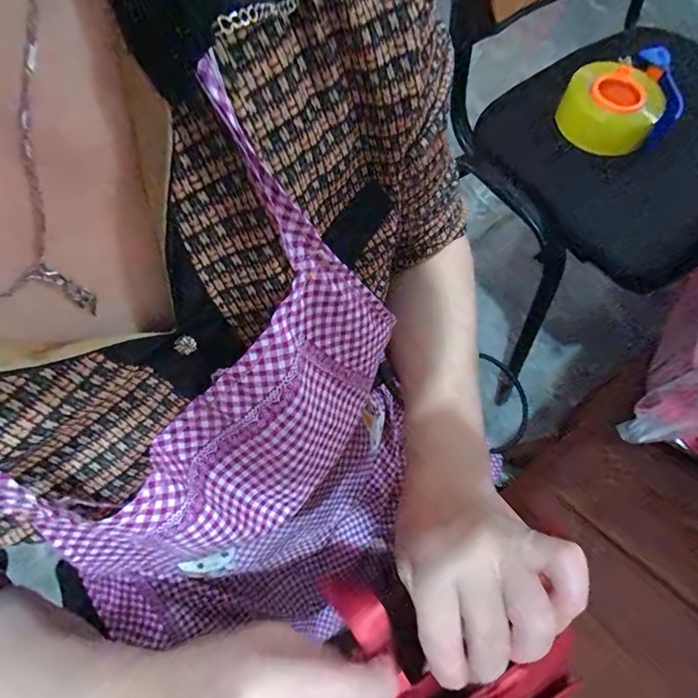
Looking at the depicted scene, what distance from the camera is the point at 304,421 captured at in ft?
0.758

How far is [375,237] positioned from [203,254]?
101mm

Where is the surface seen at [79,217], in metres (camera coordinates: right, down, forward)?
(-0.093, -0.045, 0.152)

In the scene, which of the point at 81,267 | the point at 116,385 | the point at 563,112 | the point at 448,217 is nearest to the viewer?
the point at 81,267

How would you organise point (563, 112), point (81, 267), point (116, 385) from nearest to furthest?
1. point (81, 267)
2. point (116, 385)
3. point (563, 112)

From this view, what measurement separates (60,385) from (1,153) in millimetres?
89

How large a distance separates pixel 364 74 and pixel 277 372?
5.29 inches

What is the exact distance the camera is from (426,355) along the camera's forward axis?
30.7cm

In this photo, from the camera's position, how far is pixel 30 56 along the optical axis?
4.73 inches

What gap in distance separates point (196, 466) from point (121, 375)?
0.073 m

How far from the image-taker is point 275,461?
237 mm

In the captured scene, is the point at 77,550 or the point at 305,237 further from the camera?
the point at 77,550

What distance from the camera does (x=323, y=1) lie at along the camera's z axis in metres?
0.161

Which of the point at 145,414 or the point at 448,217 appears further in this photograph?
the point at 448,217

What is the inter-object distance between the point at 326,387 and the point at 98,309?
0.395ft

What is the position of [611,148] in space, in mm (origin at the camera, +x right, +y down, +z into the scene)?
(355, -269, 582)

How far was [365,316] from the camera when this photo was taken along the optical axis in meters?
0.242

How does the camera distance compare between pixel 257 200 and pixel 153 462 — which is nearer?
pixel 257 200

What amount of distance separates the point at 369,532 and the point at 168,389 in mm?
278

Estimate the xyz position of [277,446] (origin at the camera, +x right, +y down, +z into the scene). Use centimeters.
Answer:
(-3.9, 5.4, 23.1)

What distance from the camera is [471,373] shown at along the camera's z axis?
0.298 m

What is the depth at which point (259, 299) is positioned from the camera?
0.661ft

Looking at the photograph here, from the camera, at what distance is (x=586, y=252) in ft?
1.849
